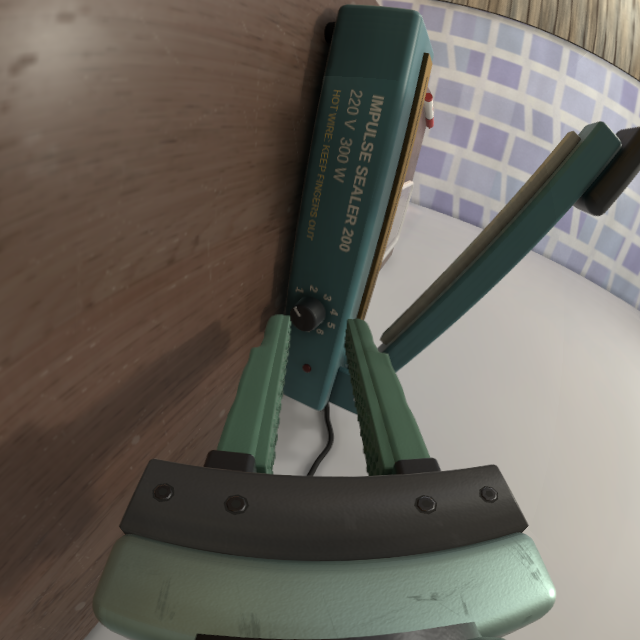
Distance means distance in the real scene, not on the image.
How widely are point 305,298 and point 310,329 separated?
2.2 centimetres

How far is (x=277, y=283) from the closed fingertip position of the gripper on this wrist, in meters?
0.07

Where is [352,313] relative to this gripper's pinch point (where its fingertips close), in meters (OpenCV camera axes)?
(0.025, -0.011, 0.059)

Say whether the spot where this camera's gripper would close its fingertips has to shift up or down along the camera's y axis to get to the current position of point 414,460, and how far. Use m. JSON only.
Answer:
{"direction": "down", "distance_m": 0.031}

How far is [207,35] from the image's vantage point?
0.08m

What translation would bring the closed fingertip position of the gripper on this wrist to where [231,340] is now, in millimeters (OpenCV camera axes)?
(-56, 7, 28)

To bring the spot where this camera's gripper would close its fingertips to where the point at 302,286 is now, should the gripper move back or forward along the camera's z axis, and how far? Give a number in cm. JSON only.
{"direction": "forward", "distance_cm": 5.4}

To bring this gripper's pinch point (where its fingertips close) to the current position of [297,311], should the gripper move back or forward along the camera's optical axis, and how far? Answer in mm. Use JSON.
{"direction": "forward", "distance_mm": 46}

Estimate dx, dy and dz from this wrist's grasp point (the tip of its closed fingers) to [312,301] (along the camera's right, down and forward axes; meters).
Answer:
(-0.004, -0.019, 0.049)

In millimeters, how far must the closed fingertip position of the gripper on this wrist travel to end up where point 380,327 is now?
359

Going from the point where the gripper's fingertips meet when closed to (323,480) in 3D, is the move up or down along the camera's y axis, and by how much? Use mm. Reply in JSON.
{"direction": "down", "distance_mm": 27}

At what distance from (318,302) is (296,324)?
22 mm

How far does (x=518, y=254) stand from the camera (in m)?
0.17

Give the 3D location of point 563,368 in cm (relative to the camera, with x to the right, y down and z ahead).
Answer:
(50.9, 10.1, 50.5)

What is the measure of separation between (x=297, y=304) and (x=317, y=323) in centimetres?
1.9

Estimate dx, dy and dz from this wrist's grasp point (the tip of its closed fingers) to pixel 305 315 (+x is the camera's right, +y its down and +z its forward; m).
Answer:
(-0.009, -0.009, 0.046)

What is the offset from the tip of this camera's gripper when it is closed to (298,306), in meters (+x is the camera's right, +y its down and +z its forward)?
(-0.014, -0.015, 0.045)

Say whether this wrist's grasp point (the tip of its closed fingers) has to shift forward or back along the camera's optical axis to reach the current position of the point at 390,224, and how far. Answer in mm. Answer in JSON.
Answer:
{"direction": "forward", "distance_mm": 45}

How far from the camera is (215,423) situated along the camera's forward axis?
21.6 centimetres

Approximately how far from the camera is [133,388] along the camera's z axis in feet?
0.41
